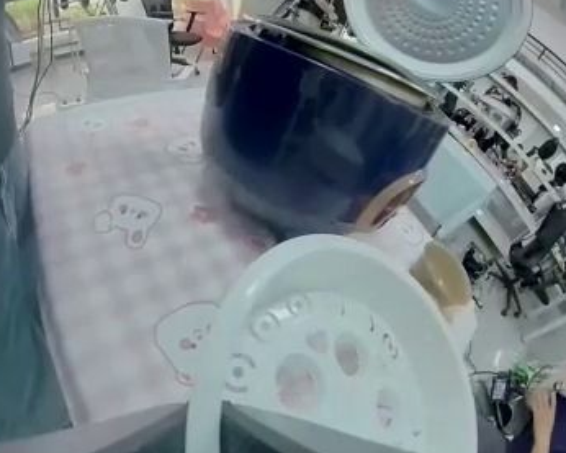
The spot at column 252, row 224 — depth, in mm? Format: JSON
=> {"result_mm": 351}
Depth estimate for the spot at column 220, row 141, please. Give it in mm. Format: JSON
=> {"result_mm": 270}
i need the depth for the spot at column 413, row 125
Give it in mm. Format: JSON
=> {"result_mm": 216}
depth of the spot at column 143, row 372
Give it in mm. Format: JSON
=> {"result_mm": 178}
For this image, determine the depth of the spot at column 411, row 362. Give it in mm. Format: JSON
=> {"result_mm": 172}
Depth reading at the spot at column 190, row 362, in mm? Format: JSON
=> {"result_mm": 203}
